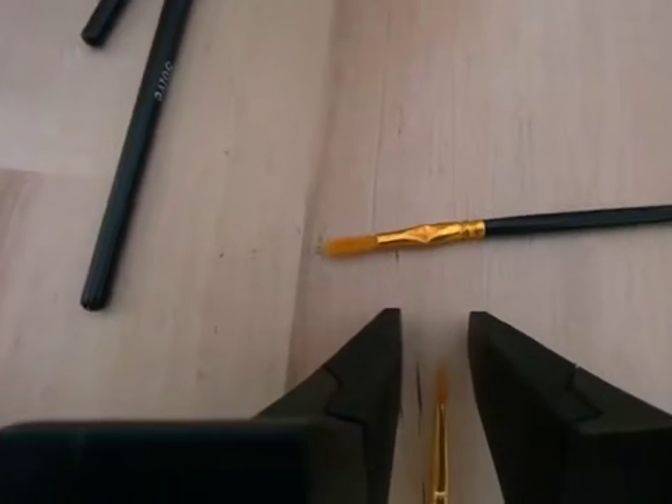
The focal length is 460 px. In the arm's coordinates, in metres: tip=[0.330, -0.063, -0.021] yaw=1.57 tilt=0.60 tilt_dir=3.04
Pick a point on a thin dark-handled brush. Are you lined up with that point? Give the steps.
Thin dark-handled brush: pixel (440, 233)
Going straight down, the gripper lands at: (437, 335)
Gap right in the picture ≈ -0.002 m
Gap up in the picture ≈ 0.019 m
Picture right, in the arm's axes = (cos(yaw), sin(yaw)) = (cos(1.57), sin(1.57)) = (0.001, 1.000)
Picture up, in the arm's axes = (-sin(yaw), cos(yaw)) = (-1.000, 0.001)
Move = gap right · picture right + gap up · picture up = -0.002 · (0.001, 1.000) + 0.019 · (-1.000, 0.001) = (-0.019, -0.002) m
Target = tip + move = (0.330, -0.063) + (-0.019, -0.002) = (0.311, -0.065) m
Distance to move = √((-0.019)² + (-0.002)²) = 0.019 m
Lined up (within 0.02 m)? 0.019 < 0.02, so yes
